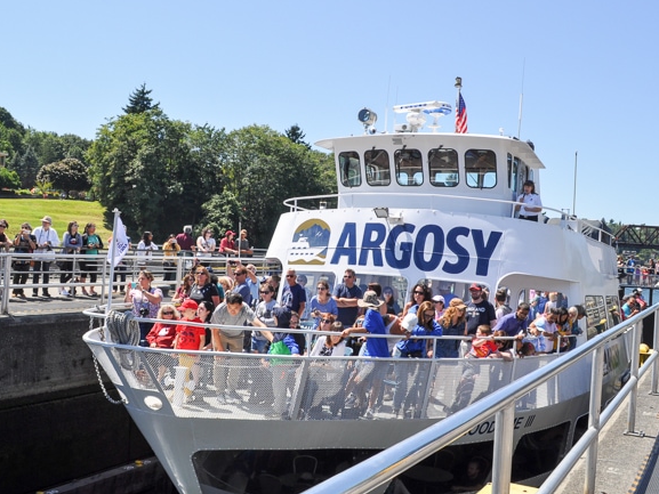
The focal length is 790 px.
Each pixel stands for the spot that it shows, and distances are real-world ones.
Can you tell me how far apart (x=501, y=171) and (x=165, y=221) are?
5058cm

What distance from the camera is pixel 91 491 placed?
11628mm

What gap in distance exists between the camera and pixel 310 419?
7.80 m

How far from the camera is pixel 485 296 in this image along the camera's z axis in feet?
32.7

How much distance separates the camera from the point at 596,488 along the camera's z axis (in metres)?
4.95

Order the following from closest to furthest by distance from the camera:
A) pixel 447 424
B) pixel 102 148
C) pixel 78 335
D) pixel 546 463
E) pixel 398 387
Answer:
pixel 447 424 < pixel 398 387 < pixel 546 463 < pixel 78 335 < pixel 102 148

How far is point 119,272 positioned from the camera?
16.4 meters

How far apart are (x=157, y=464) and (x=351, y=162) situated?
244 inches

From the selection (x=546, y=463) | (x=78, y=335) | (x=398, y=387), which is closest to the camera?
(x=398, y=387)

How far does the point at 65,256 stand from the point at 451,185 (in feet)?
21.8

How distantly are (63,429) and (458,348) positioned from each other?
20.5 feet

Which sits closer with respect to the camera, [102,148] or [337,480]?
[337,480]

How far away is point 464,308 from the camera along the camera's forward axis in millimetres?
9189

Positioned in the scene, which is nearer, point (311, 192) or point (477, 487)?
point (477, 487)

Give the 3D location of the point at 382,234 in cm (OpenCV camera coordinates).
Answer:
(77, -18, 1159)

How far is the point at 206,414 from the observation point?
7.77 meters

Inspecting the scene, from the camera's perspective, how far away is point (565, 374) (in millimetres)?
8092

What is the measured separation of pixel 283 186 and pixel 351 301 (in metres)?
53.5

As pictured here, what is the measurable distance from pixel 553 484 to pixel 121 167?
197 ft

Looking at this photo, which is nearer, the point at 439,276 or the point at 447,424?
the point at 447,424

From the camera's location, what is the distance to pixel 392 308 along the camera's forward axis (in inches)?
419

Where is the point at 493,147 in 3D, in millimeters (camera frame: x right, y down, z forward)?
(2714, -1639, 12999)

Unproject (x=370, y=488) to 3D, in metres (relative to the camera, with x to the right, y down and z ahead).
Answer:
(0.09, 0.55, 1.80)
